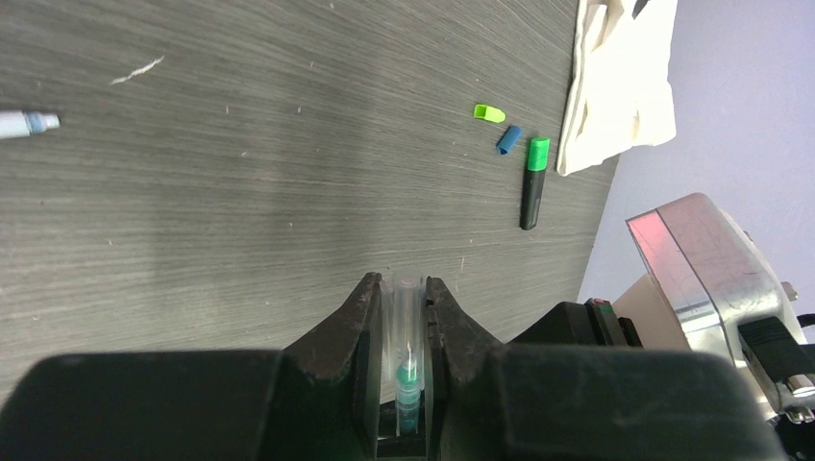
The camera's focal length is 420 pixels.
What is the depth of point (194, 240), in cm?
22.2
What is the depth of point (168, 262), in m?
0.216
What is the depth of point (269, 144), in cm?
23.8
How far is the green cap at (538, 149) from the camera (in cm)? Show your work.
Physical span ≈ 3.4 cm
Edge pixels: (536, 170), (540, 137)
Span in the image = √((540 - 536)² + (170 - 137)²) = 33 px
Depth = focal length · physical span / span in the image = 420 · 3.4 / 33 = 43.3 cm
